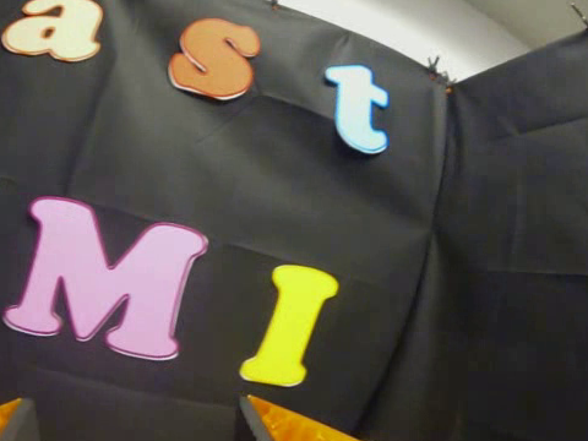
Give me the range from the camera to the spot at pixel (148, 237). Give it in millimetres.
The depth is 728 millimetres.
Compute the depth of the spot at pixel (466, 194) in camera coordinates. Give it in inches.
41.1 inches.
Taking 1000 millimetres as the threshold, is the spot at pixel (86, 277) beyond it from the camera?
No.
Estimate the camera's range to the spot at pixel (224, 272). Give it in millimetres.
The camera is 784 millimetres from the spot at pixel (224, 272).
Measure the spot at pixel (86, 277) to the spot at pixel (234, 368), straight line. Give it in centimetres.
Around 36.6 centimetres.
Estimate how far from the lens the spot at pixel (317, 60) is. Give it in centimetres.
About 99.7 centimetres from the camera.
